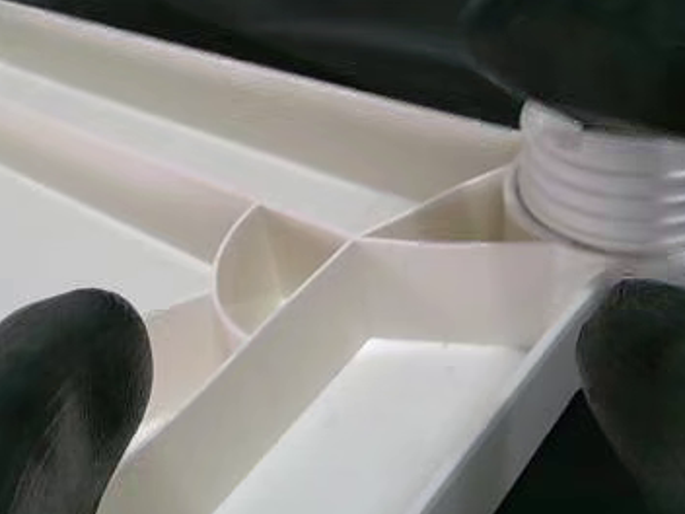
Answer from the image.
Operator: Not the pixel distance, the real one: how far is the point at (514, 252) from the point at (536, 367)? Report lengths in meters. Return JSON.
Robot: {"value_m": 0.027}
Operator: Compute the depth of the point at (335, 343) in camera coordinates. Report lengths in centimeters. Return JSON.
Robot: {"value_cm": 17.8}
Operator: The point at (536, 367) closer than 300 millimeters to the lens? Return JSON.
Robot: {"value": true}
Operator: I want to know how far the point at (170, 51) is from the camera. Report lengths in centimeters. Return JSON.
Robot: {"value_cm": 26.3}
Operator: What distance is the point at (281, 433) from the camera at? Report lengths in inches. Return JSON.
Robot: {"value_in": 6.7}
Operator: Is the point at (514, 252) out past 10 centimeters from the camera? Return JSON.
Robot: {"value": true}
